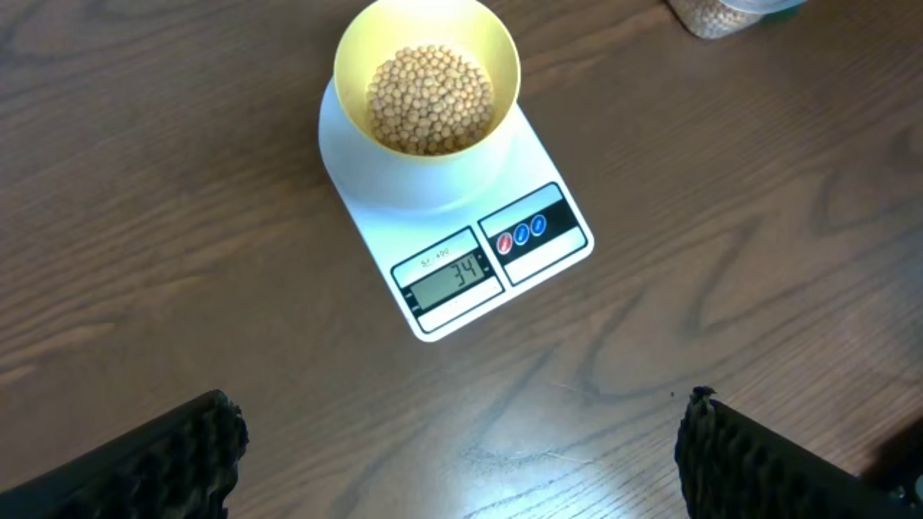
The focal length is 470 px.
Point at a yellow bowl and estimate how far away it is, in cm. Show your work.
Location: (398, 23)
Edge pixels: (333, 80), (519, 80)
Apparent size = 519 − 333 = 186 px
True size ≈ 11.9 cm
Distance = focal length × true size ÷ apparent size = 470 × 11.9 ÷ 186 = 30.1 cm
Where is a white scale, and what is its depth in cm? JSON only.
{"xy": [466, 254], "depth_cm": 34.4}
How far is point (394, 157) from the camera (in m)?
0.317
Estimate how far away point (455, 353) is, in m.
0.351
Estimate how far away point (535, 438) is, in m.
0.343
